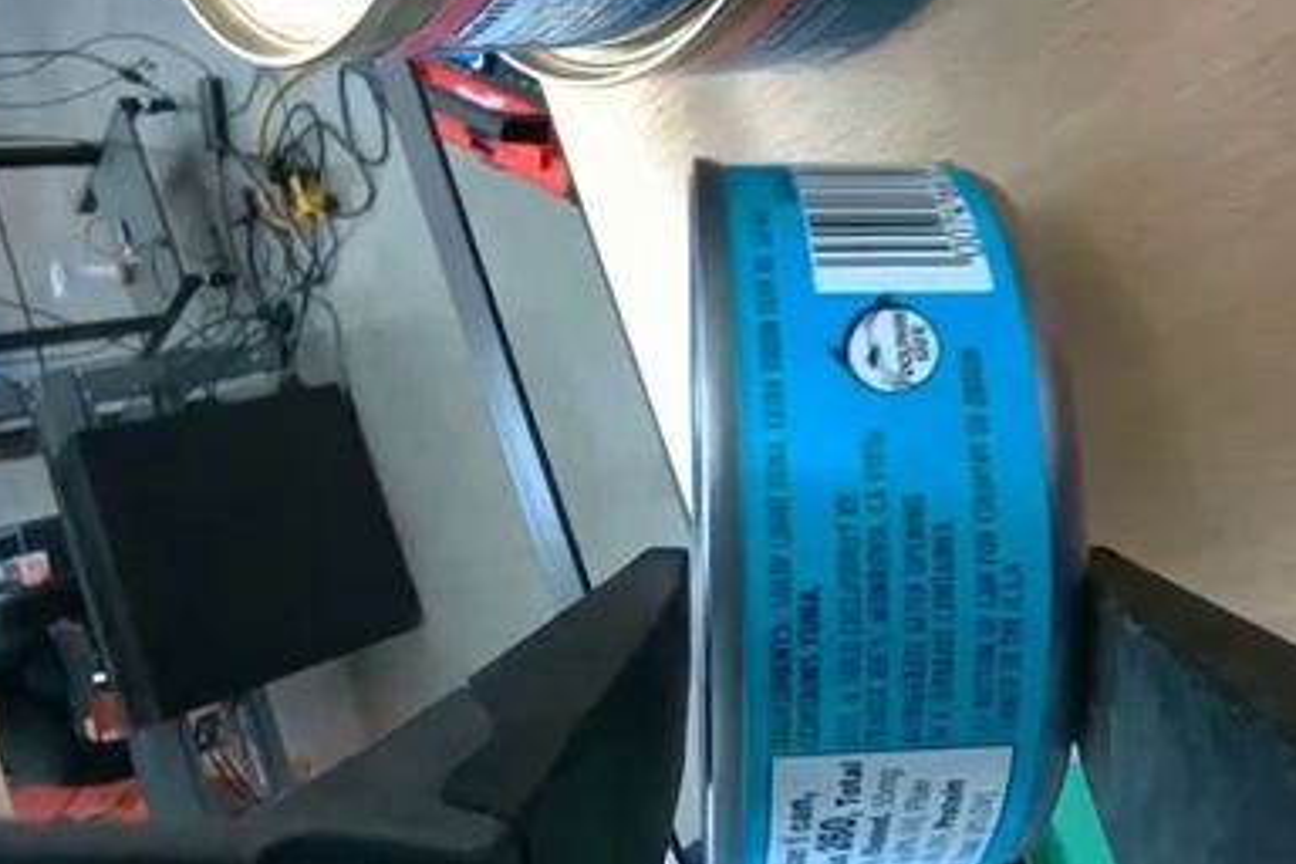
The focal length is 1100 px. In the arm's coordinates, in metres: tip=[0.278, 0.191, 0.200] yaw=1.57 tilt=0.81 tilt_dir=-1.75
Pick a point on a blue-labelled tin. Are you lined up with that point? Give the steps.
Blue-labelled tin: pixel (872, 528)
Where the gripper would land, going straight down: (880, 591)
Gap right in the picture ≈ 0.009 m
Gap up in the picture ≈ 0.012 m
Picture right, in the arm's axes = (cos(yaw), sin(yaw)) = (cos(1.57), sin(1.57)) = (0.001, 1.000)
Picture up, in the arm's axes = (-sin(yaw), cos(yaw)) = (-1.000, 0.001)
Move = gap right × picture right + gap up × picture up = 0.009 × (0.001, 1.000) + 0.012 × (-1.000, 0.001) = (-0.012, 0.009) m
Target = tip + move = (0.278, 0.191) + (-0.012, 0.009) = (0.266, 0.200) m
Length of the move = √((-0.012)² + 0.009²) = 0.015 m
Lined up (within 0.02 m)? 0.015 < 0.02, so yes
